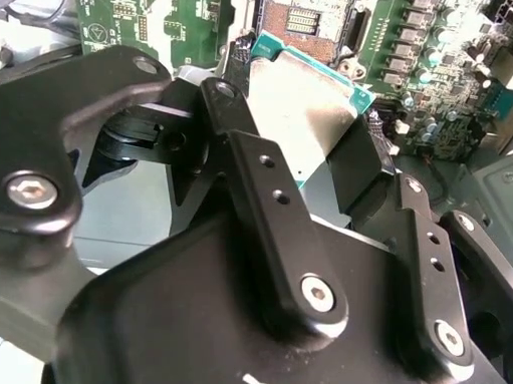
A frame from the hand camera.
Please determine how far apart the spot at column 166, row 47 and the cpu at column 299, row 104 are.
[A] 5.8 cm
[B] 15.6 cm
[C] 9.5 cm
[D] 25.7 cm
B
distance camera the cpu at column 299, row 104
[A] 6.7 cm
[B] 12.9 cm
B
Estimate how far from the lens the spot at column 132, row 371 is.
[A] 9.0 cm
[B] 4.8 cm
B
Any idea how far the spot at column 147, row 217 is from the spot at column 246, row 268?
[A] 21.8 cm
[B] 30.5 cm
A
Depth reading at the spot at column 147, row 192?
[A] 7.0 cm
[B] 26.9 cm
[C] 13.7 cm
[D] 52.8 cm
B
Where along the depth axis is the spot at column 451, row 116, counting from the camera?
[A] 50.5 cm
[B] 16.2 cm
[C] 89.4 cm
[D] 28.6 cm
D
